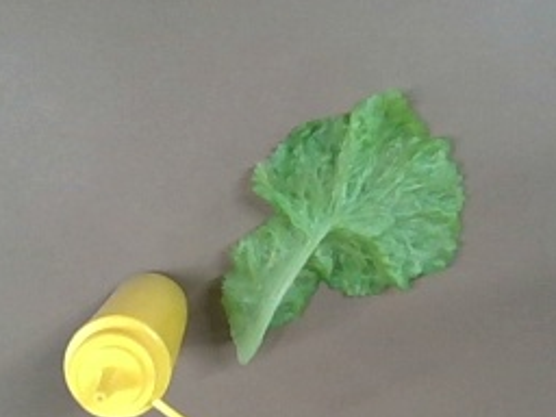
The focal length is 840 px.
What's the depth of pixel column 478, row 46 in this frame?
Pixel column 478, row 46 is at a depth of 50.0 centimeters.
distance from camera to pixel column 363, row 183?
Pixel column 363, row 183 sits 48.6 centimeters from the camera.
What distance is pixel column 378, row 38 from the camera at?
From the viewpoint of this photo, pixel column 378, row 38 is 49.7 centimeters away.
